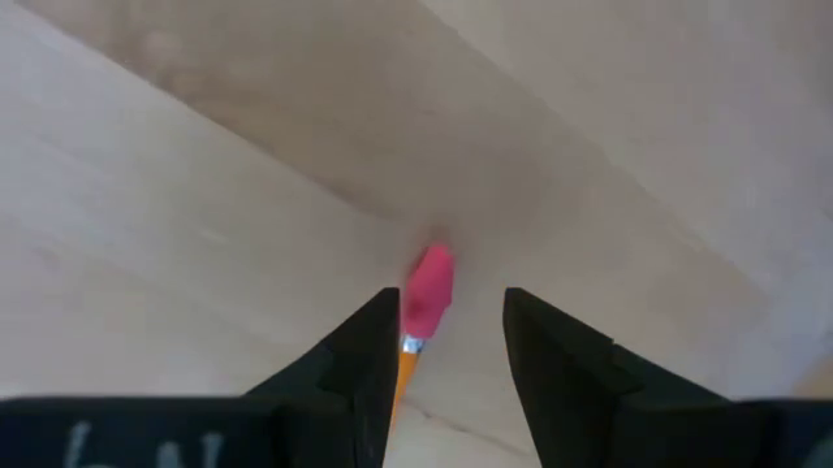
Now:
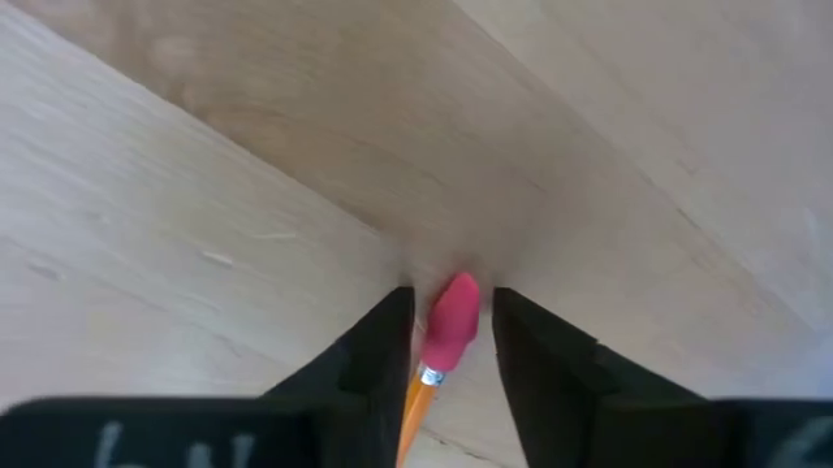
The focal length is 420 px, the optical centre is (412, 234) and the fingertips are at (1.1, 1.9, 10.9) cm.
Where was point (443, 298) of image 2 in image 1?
[420, 268]
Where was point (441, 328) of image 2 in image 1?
[419, 296]
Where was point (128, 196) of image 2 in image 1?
[124, 180]
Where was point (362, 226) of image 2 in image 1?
[342, 204]
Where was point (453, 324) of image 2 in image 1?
[430, 292]
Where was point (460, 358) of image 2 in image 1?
[438, 324]
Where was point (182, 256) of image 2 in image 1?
[176, 236]
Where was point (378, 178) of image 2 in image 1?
[354, 160]
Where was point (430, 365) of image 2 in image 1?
[410, 333]
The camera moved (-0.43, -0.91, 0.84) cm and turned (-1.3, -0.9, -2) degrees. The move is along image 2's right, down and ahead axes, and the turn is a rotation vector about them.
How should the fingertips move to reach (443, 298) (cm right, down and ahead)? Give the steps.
Match in image 1: (420, 268)
Lens distortion: small
Corrected for the turn = (420, 268) rotated by (1.3, 0.9, 2) degrees = (426, 259)
Disparity in y = 259 - 298 = -39 px
Pixels from centre = 259 - 234 = 25 px
Depth = (focal length · move down - pixels from centre · move ahead) / disparity = (420 · (-0.91) - 25 · 0.84) / (-39) = (-382.2 - 21) / (-39) = -403.2 / (-39) = 10.3 cm
Right of the camera = (x - centre x) · depth / focal length = (443 - 412) · 10.3 / 420 = 0.8 cm
Down from the camera = (y - centre y) · depth / focal length = (298 - 234) · 10.3 / 420 = 1.6 cm
Offset = (right, down, depth) - fingertips = (0.8, 1.6, 10.3) - (1.1, 1.9, 10.9) = (-0.3, -0.3, -0.6) cm
Between the fingers? yes
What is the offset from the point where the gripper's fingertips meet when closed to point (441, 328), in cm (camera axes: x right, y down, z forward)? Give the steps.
Match in image 1: (419, 296)
Lens distortion: small
Corrected for the turn = (419, 296) rotated by (1.3, 0.9, 2) degrees = (424, 287)
Disparity in y = 287 - 328 = -41 px
Pixels from centre = 287 - 234 = 53 px
Depth = (focal length · move down - pixels from centre · move ahead) / disparity = (420 · (-0.91) - 53 · 0.84) / (-41) = (-382.2 - 44.52) / (-41) = -426.72 / (-41) = 10.4 cm
Right of the camera = (x - centre x) · depth / focal length = (441 - 412) · 10.4 / 420 = 0.7 cm
Down from the camera = (y - centre y) · depth / focal length = (328 - 234) · 10.4 / 420 = 2.3 cm
Offset = (right, down, depth) - fingertips = (0.7, 2.3, 10.4) - (1.1, 1.9, 10.9) = (-0.4, 0.4, -0.5) cm
Between the fingers? yes
